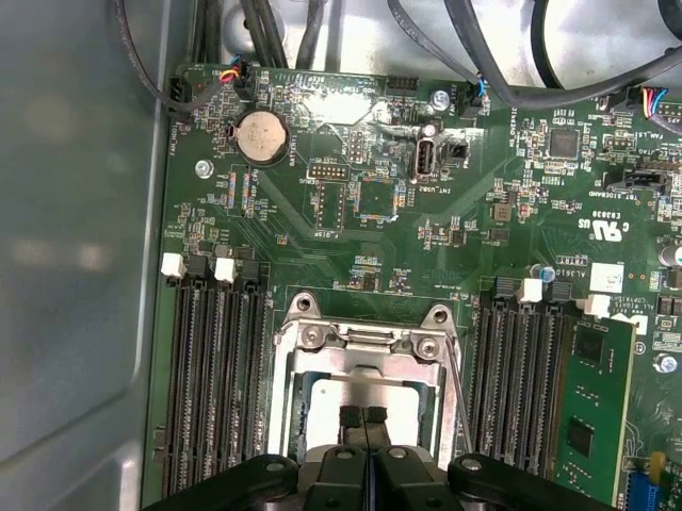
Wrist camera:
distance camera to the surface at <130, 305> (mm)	162
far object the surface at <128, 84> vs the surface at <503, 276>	surface at <503, 276>
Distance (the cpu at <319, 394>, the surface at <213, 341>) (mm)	49
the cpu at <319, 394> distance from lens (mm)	167
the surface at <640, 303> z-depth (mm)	170
